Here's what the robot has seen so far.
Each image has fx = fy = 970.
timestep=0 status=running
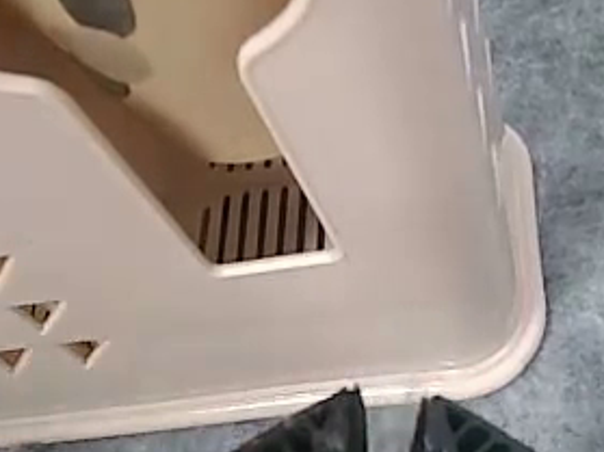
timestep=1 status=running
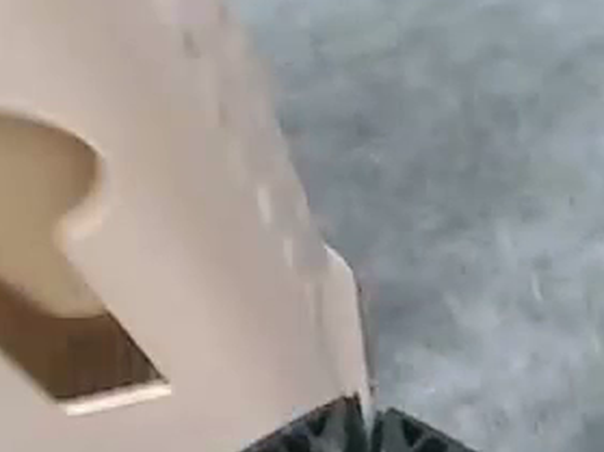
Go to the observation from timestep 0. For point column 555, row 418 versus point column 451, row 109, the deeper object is point column 555, row 418.
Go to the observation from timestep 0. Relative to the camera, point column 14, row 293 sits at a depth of 0.173 m.
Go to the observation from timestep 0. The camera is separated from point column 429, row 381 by 0.192 m.
